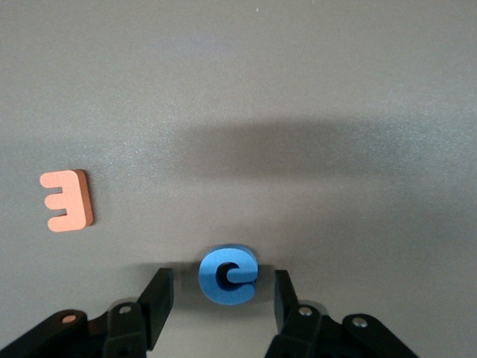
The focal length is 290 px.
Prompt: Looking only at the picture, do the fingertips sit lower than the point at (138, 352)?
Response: No.

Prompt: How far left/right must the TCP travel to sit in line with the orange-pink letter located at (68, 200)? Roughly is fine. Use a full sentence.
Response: Laterally, the orange-pink letter located at (68, 200) lies away from the gripper tips by 8 centimetres left.

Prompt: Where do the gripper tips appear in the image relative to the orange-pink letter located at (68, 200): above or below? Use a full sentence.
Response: In the image, the gripper tips are below the orange-pink letter located at (68, 200).

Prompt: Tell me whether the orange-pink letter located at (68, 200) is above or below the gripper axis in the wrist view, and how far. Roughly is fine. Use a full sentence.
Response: In the eye-in-hand camera, the up/down gap between the gripper's aim and the orange-pink letter located at (68, 200) is 5 centimetres up.

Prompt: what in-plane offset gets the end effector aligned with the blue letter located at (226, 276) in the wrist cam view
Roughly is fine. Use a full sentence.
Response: Aligning the claw with the blue letter located at (226, 276) in the gripper's frame takes 0 centimetres right and 1 centimetre up.

